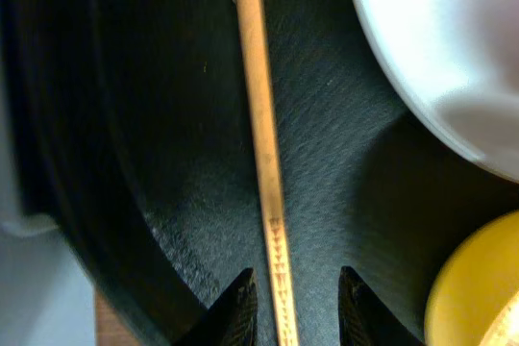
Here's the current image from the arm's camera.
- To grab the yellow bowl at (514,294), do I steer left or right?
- right
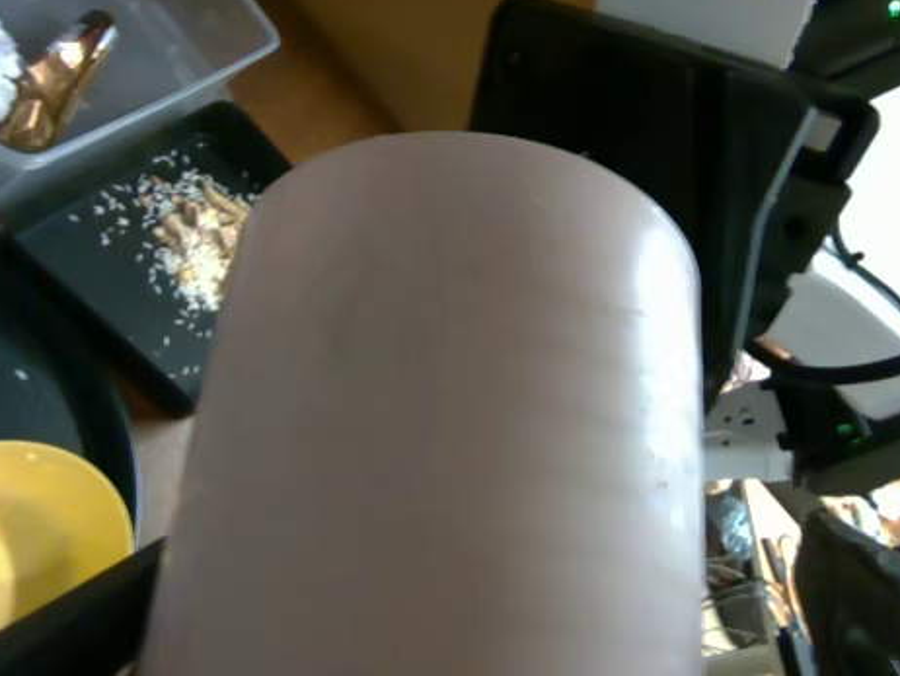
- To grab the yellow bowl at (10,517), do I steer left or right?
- left
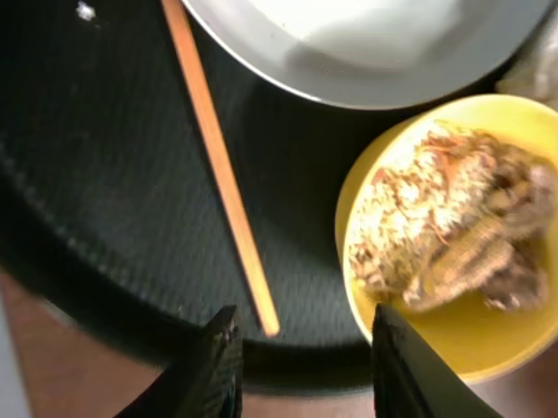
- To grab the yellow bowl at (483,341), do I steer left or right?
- right
